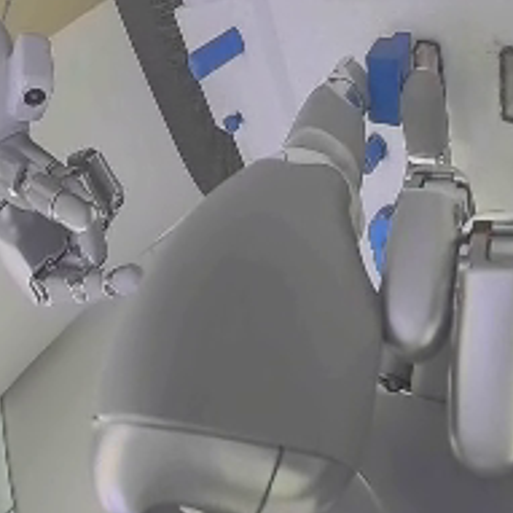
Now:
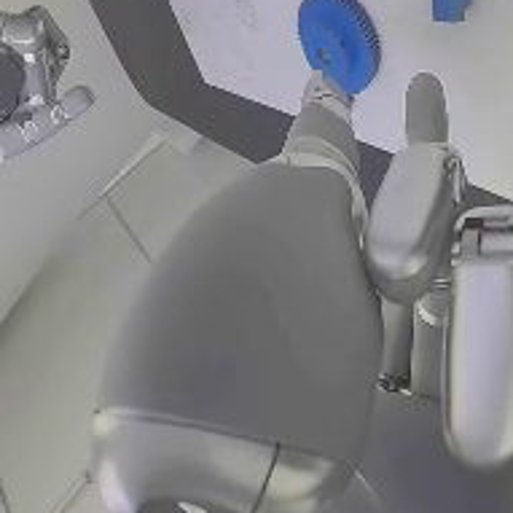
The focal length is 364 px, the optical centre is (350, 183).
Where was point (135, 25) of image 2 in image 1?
[198, 140]
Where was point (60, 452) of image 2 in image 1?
[83, 501]
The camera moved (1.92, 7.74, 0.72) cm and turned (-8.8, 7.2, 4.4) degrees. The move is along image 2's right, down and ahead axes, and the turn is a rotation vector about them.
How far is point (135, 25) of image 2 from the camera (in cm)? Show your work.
Match in image 1: (198, 140)
Lens distortion: too large to triangulate
Depth by eye ≈ 45.8 cm
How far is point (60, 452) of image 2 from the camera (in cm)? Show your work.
Match in image 1: (83, 501)
Lens distortion: too large to triangulate
Depth by eye ≈ 81.4 cm
